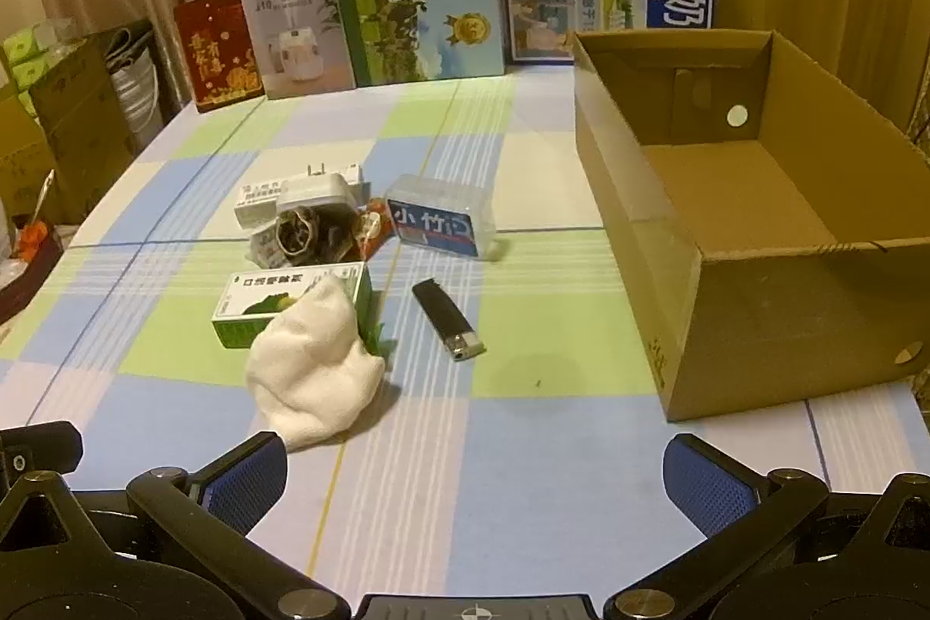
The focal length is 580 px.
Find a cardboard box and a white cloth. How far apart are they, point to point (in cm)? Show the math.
Cardboard box: at (795, 251), depth ≈ 24.7 cm
White cloth: at (312, 377), depth ≈ 34.3 cm
Offset across the image ≈ 26.2 cm
Depth offset = 34.3 - 24.7 = 9.6 cm
Total distance = √(offset across the image² + depth offset²) = √(26.2² + 9.6²) = 27.9 cm
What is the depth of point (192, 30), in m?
0.669
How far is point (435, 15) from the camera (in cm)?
66.6
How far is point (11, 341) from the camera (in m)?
0.446
